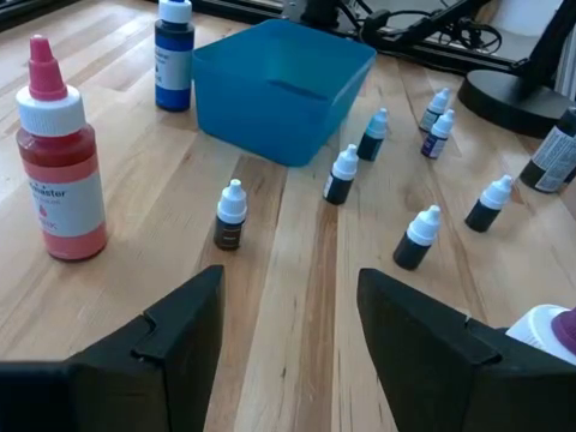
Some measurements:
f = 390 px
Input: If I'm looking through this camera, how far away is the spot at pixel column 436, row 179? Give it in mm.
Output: I'd say 373mm.
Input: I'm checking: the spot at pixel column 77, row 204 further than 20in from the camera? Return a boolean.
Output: False
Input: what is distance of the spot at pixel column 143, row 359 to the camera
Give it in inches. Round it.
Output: About 2in from the camera.
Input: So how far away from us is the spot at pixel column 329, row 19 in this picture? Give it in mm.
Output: I'd estimate 628mm.
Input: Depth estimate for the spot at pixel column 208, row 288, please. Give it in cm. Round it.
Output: Maybe 9cm.
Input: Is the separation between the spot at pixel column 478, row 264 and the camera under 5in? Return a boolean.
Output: False
